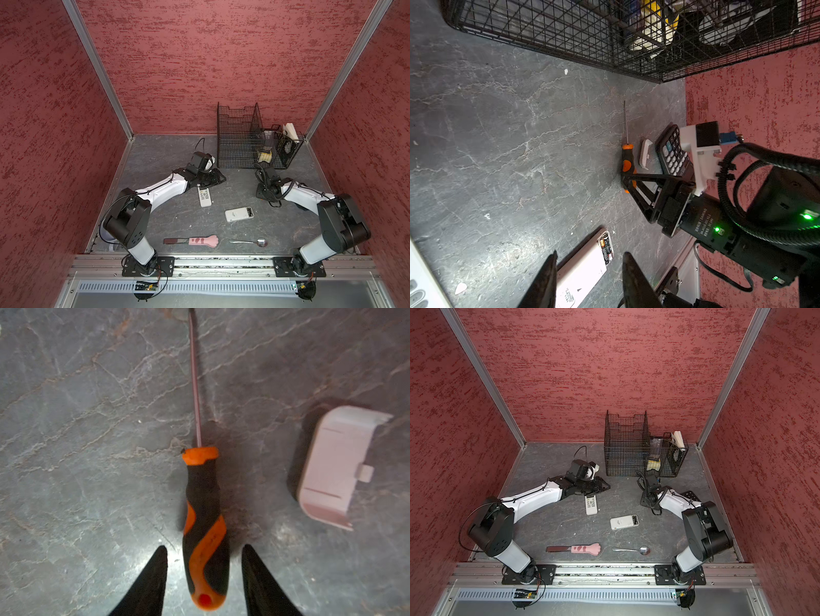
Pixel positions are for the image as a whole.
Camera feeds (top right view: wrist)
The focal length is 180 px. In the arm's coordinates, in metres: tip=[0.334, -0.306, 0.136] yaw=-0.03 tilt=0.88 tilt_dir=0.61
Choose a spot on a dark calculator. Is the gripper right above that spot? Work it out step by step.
Dark calculator: pixel (674, 150)
Where the gripper would land: (501, 215)
Error right in the image ≈ 0.394 m
Error up in the image ≈ 0.075 m
Image right, in the arm's axes = (cos(yaw), sin(yaw)) = (cos(-0.03), sin(-0.03)) = (1.000, -0.030)
Image up, in the arm's axes = (-sin(yaw), cos(yaw)) = (0.030, 1.000)
Move = error right × image right + error up × image up = 0.394 × (1.000, -0.030) + 0.075 × (0.030, 1.000) = (0.396, 0.063) m
New position = tip + move = (0.334, -0.306) + (0.396, 0.063) = (0.730, -0.243) m
Length of the move = √(0.396² + 0.063²) = 0.401 m
Lined up (within 0.02 m)? 0.401 ≥ 0.02, so no
